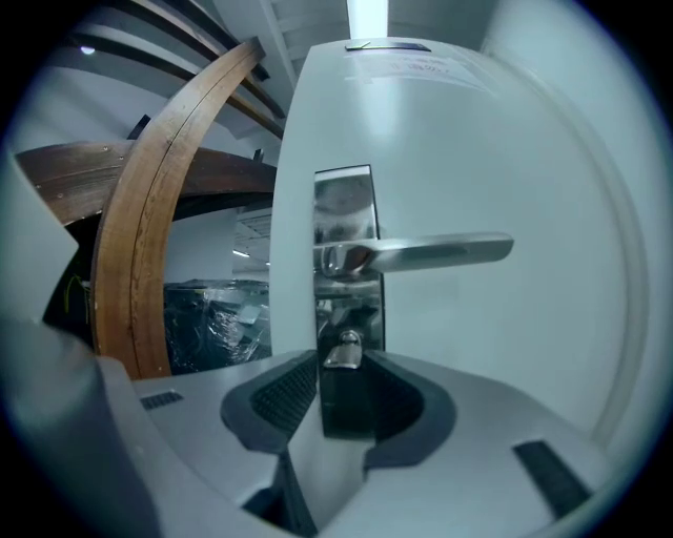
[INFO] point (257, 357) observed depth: 69 cm
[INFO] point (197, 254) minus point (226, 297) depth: 105 cm
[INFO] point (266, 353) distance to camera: 75 cm
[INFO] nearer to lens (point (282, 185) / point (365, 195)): Point (365, 195)
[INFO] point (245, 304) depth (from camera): 67 cm
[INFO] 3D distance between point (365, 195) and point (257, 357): 86 cm
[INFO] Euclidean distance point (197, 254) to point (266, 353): 181 cm
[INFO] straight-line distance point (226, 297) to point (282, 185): 64 cm
